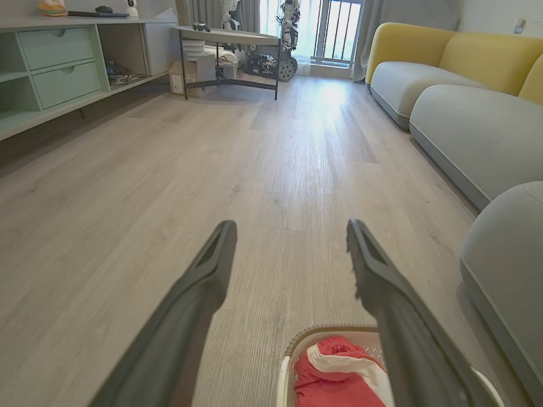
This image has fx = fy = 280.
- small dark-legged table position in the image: (228, 36)
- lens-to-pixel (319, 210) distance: 39.8 in
